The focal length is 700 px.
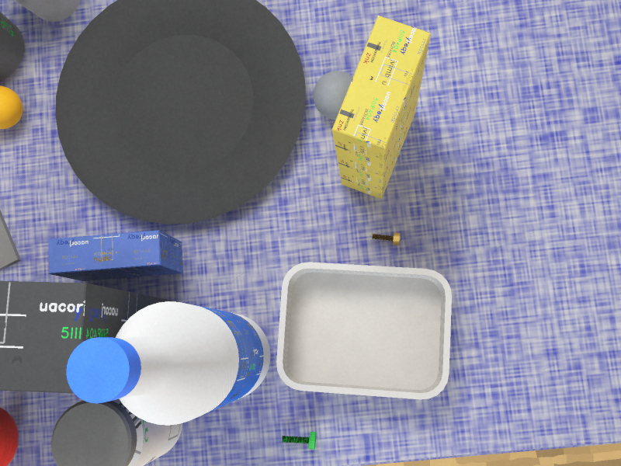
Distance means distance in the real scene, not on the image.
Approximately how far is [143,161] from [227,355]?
27.9cm

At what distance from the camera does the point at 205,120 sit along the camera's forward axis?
0.65 m

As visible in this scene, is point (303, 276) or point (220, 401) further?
point (303, 276)

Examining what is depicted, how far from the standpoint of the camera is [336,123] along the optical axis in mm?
469

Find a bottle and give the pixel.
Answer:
(172, 363)

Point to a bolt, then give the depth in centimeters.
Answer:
(388, 238), 61.6 centimeters

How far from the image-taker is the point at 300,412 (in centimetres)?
60.7

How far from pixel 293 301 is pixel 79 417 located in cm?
20.7

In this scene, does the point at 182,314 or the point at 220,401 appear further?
the point at 220,401

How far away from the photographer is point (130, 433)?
1.598 ft

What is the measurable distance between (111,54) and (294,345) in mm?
323

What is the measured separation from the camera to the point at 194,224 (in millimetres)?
641

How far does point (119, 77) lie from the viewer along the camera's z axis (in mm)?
665

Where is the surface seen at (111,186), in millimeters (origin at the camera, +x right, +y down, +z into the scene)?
(-182, -42, 639)

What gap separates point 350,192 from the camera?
2.078 feet

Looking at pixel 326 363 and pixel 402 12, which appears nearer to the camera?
pixel 326 363

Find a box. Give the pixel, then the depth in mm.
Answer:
[379,106], 468 mm

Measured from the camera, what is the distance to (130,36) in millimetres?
665

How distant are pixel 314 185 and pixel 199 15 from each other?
7.74 inches

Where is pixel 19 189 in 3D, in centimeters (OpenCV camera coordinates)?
(-27.4, -4.1, 66.0)
